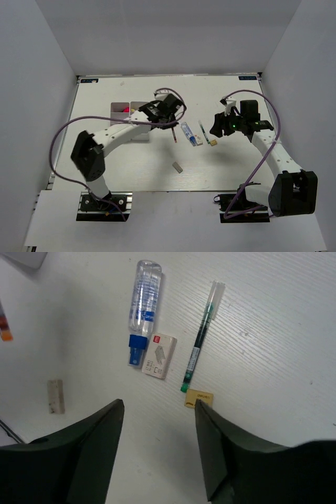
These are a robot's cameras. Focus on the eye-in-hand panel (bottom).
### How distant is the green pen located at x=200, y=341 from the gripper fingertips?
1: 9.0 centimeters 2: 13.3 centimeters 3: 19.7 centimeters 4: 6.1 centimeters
2: 13.3 centimeters

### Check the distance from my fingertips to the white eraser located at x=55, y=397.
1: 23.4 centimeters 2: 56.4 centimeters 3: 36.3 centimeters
1: 23.4 centimeters

